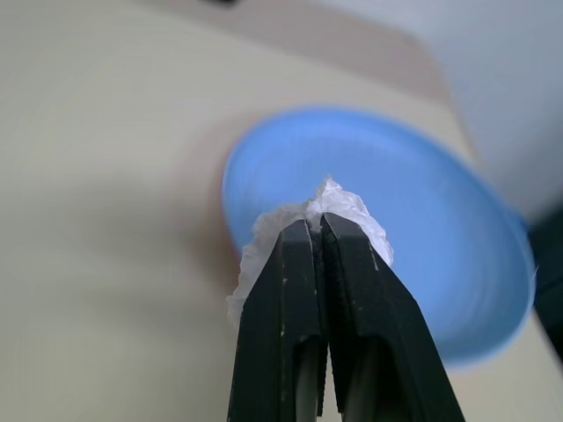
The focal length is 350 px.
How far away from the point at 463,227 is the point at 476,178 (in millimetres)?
47

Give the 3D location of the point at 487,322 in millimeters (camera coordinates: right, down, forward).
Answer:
(127, 68, 208)

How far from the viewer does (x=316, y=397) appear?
0.064 m

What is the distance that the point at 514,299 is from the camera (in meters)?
0.217

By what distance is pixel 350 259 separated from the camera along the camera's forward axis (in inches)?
2.79

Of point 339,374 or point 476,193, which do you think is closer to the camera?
point 339,374

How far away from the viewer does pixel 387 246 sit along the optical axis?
0.117m

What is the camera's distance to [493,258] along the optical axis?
23.7cm

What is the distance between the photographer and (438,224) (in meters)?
0.264

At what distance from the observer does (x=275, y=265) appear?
0.239ft

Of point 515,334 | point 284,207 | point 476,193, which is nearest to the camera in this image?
point 284,207

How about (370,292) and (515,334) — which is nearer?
(370,292)

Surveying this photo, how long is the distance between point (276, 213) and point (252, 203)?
0.106 metres

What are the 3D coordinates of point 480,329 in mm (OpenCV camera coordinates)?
(121, 71, 205)

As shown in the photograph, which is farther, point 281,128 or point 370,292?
point 281,128

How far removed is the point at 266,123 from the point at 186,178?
0.227 ft

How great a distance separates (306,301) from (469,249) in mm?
227

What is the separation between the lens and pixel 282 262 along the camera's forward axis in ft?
0.234

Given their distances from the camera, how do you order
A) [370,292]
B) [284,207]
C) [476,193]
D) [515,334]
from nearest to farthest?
[370,292] → [284,207] → [515,334] → [476,193]

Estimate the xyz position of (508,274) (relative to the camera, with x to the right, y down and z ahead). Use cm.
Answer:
(15.3, 4.3, 22.9)

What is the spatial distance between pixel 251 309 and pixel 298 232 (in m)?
0.025

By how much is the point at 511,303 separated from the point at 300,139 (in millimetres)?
182

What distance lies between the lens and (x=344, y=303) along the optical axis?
65mm
